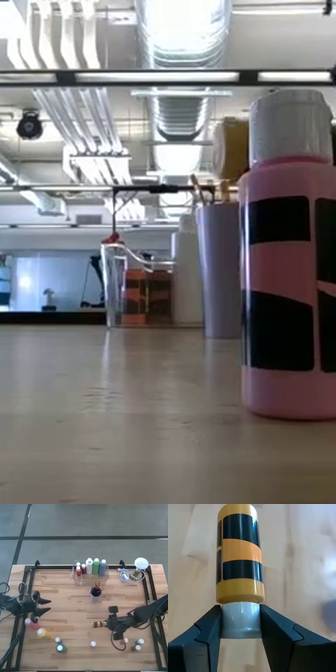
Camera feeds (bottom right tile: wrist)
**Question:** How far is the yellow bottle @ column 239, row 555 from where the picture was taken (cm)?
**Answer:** roughly 9.9 centimeters

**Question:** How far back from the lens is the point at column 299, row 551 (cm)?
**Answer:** roughly 30.7 centimeters

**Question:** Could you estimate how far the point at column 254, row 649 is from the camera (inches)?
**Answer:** roughly 8.5 inches

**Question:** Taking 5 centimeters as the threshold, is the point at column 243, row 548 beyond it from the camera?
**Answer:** yes

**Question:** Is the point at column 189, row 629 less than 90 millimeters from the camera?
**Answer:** yes

